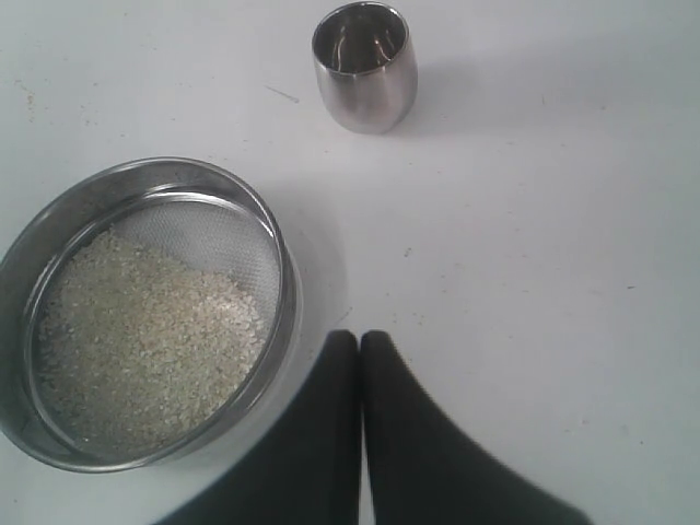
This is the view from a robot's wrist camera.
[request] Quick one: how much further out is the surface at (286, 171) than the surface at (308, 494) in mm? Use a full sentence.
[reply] Depth-wise, the surface at (286, 171) exceeds the surface at (308, 494) by 358 millimeters.
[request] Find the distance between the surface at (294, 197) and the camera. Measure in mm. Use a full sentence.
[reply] The surface at (294, 197) sits 415 millimeters from the camera.
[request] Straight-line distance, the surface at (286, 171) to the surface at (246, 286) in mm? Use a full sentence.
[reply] distance from the surface at (286, 171) to the surface at (246, 286) is roughly 100 millimeters
